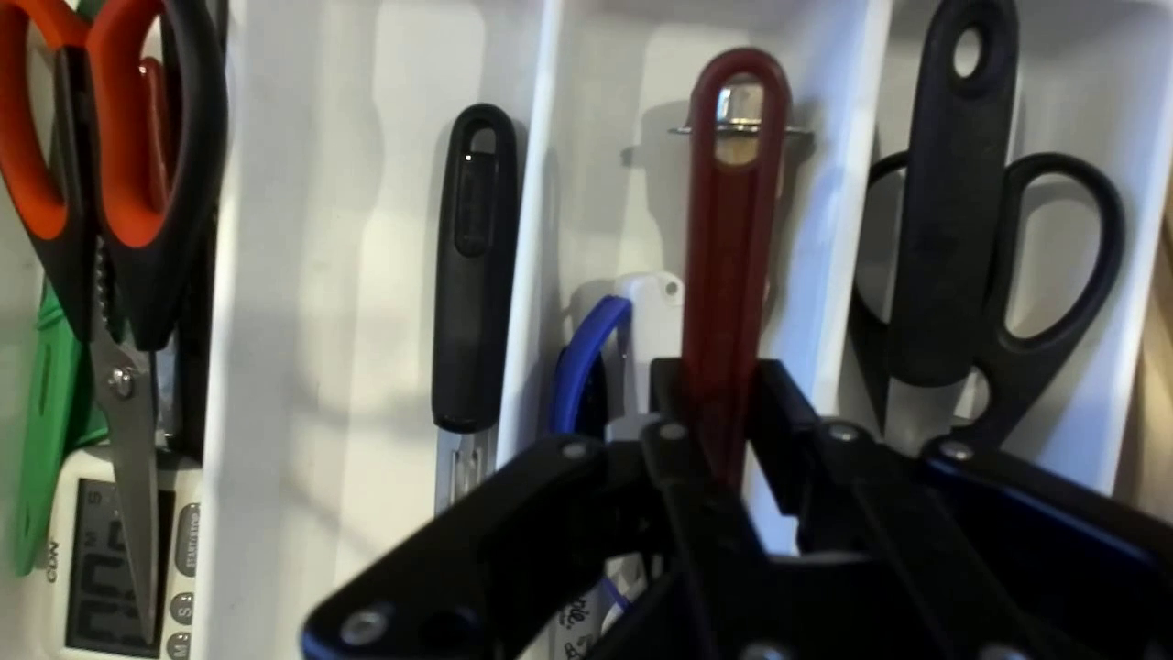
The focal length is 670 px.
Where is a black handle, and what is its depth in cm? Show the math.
Pixel: (478, 204)
Endpoints: (465, 432), (487, 104)
Apparent size = sqrt((487 - 465)**2 + (432 - 104)**2) = 329 px
Real size ~ 11.1 cm
Depth = focal length * real size / apparent size = 670 * 11.1 / 329 = 22.6 cm
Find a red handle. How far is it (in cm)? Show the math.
Pixel: (730, 193)
Endpoints: (686, 260), (766, 270)
Apparent size = sqrt((766 - 686)**2 + (270 - 260)**2) = 81 px
Real size ~ 1.8 cm
Depth = focal length * real size / apparent size = 670 * 1.8 / 81 = 14.9 cm
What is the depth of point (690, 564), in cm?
8.5
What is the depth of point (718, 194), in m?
0.142
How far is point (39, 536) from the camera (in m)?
0.244
